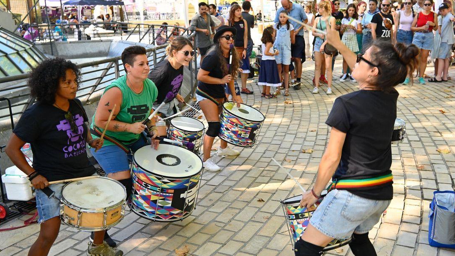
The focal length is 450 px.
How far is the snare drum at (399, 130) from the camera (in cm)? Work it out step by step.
Edges: (400, 118), (395, 143)
True span ≈ 26.6 cm
Span in the image = sqrt((400 - 395)^2 + (143 - 118)^2) = 25 px
Distance from the camera = focal length * true span / span in the image = 450 * 26.6 / 25 = 478.8 cm
